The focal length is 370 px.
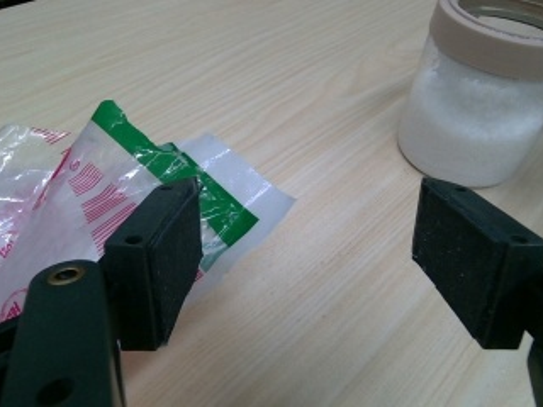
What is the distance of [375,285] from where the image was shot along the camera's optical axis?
0.595 ft

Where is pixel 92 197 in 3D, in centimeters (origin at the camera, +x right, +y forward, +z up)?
(-6.3, 13.1, 0.2)

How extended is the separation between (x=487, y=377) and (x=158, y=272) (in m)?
0.153

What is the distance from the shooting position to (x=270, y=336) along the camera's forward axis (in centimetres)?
16.5

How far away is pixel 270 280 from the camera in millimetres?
184

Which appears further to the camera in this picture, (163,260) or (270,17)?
(270,17)

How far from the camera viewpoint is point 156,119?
269 millimetres

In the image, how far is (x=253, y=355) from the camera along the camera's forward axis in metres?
0.160

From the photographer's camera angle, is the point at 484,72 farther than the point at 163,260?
Yes

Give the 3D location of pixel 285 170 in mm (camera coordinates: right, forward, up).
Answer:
(9, 234, 21)

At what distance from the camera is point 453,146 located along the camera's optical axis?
0.205 meters

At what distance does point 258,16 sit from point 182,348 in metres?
0.340

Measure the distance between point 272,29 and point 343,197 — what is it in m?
0.225

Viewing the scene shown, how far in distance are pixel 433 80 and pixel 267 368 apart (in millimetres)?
169

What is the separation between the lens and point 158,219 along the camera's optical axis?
78mm

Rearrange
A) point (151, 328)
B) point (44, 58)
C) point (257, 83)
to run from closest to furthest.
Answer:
point (151, 328) → point (257, 83) → point (44, 58)

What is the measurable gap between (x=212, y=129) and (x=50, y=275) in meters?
0.202

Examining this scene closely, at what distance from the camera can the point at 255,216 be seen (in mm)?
114

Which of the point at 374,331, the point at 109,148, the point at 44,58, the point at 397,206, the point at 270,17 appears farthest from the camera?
the point at 270,17

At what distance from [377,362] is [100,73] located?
30.1 centimetres

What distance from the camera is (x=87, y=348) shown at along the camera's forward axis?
0.053 meters

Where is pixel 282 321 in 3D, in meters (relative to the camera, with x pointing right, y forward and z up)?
(0.005, 0.170, -0.055)

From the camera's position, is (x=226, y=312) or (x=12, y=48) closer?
(x=226, y=312)
